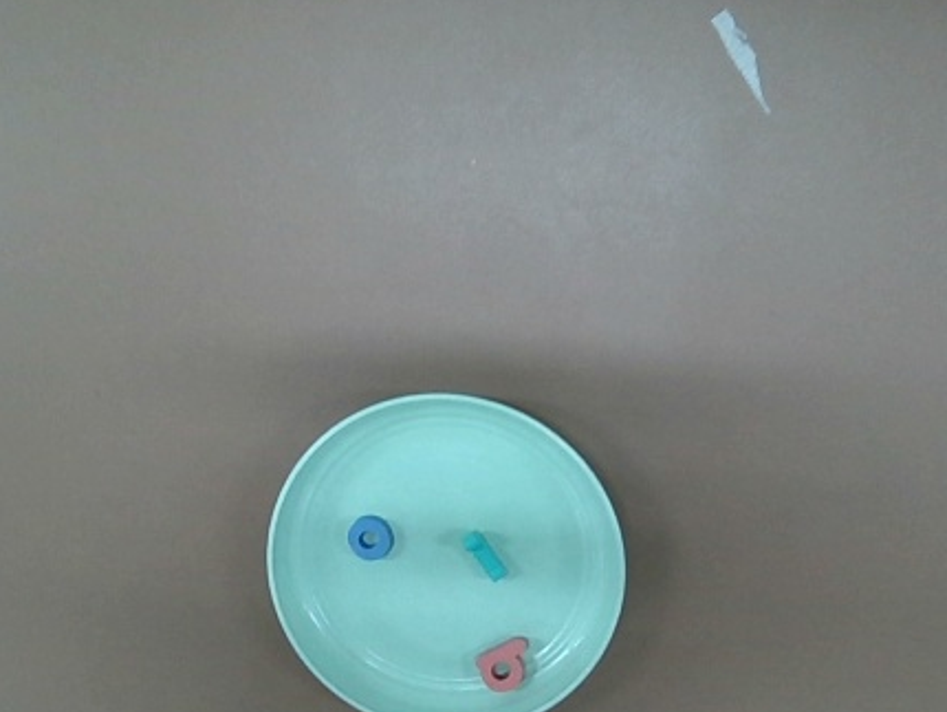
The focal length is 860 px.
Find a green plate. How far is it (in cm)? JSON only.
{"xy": [393, 631], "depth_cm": 50.2}
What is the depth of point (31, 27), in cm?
45.8
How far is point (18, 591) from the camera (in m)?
0.530
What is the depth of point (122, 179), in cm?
47.0
